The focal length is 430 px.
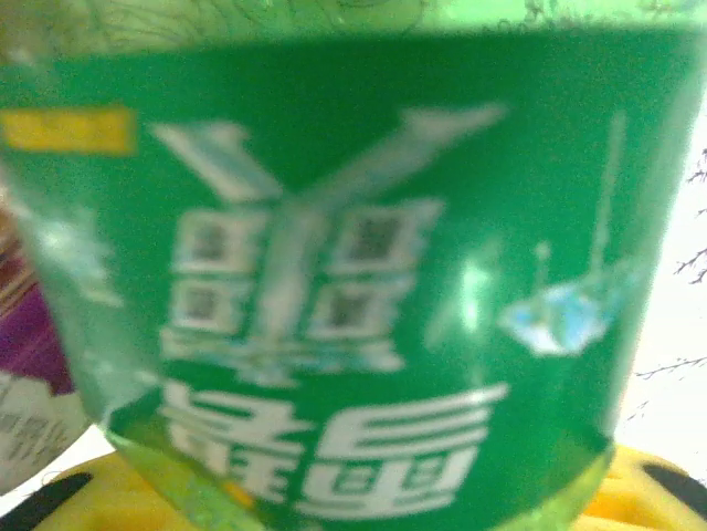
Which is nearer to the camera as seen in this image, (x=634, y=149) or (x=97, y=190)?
(x=97, y=190)

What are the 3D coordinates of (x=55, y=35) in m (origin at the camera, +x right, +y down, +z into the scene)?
(-0.046, -0.035, 0.065)

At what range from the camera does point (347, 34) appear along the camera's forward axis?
70mm

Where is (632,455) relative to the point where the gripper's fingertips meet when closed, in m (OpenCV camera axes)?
(0.041, -0.005, -0.028)

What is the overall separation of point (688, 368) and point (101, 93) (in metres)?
0.149

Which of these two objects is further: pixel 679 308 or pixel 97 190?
pixel 679 308

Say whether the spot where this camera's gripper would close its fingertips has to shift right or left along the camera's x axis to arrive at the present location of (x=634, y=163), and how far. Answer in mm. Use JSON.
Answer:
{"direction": "right", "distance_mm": 56}

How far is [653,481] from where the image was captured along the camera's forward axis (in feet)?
0.194

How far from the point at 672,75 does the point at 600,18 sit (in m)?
0.020

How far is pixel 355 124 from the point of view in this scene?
0.226ft

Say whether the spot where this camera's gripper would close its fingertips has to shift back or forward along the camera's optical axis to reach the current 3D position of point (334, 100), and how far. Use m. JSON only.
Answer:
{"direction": "back", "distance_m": 0.024}

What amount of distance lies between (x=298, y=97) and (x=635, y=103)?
0.066 metres

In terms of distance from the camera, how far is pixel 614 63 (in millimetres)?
80

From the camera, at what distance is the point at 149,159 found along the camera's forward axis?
6.4cm

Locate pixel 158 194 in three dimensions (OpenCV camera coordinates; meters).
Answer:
(-0.029, -0.011, 0.063)

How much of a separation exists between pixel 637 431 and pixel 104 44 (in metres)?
0.156

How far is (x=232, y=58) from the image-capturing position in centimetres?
6.9

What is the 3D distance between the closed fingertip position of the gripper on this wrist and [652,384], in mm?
82

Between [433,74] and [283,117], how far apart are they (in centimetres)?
2.6

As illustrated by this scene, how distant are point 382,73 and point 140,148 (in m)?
0.040

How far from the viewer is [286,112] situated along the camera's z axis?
69 mm

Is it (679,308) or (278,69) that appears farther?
(679,308)

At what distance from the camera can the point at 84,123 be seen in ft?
0.214

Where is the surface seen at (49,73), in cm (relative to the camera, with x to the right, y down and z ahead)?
(-4.7, -3.0, 6.6)

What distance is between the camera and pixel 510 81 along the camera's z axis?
7.6 cm
